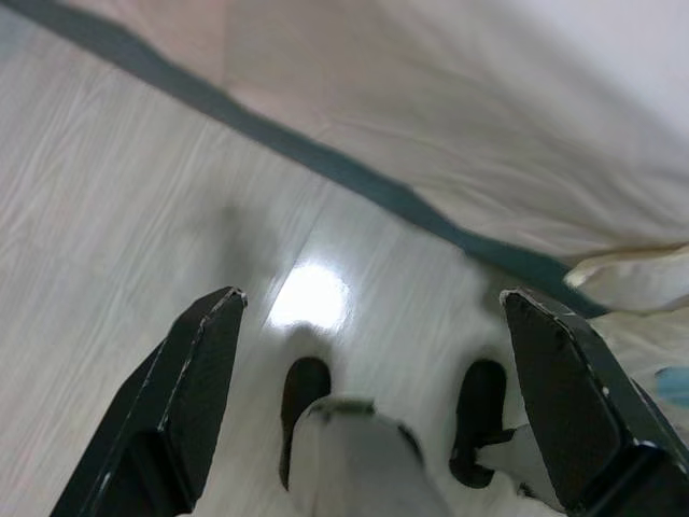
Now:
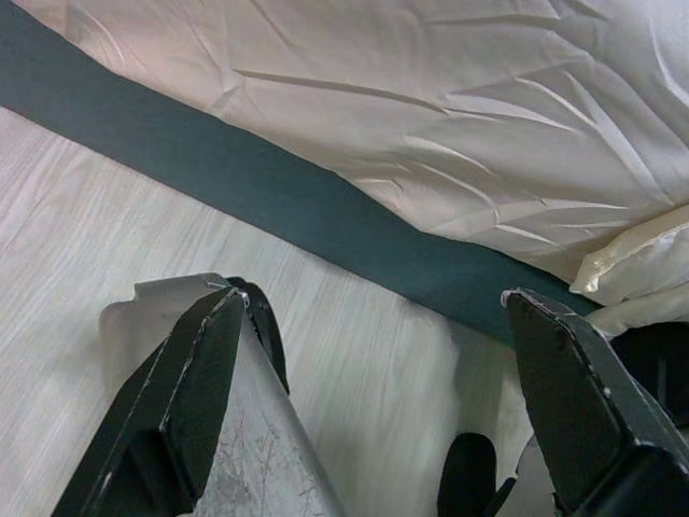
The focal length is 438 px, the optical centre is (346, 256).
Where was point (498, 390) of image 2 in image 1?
hidden
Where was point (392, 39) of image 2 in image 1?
[426, 114]
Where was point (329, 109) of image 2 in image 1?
[387, 145]
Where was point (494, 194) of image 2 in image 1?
[516, 211]
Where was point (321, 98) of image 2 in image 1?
[380, 138]
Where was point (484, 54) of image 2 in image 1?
[494, 133]
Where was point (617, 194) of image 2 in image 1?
[609, 230]
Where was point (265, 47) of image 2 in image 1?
[338, 104]
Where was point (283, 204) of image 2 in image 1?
[365, 178]
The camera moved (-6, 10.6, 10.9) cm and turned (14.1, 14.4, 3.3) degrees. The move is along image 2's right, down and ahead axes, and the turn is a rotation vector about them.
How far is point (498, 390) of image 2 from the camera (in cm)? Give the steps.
Match in image 1: hidden, so can't triangulate
Depth by eye ~ 66.3 cm
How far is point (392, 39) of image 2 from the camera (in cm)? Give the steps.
Match in image 1: (426, 114)
Lens distortion: small
Corrected for the turn = (426, 114) rotated by (-14.1, -14.4, -3.3) degrees = (309, 227)
Shift in y = 227 - 39 = 188 px
Pixels from centre = 227 - 256 = -29 px
Depth = (focal length * move down - pixels from centre * move ahead) / shift = (438 * 10.6 - (-29) * 10.9) / 188 = (4642.8 - (-316.1)) / 188 = 4958.9 / 188 = 26.4 cm
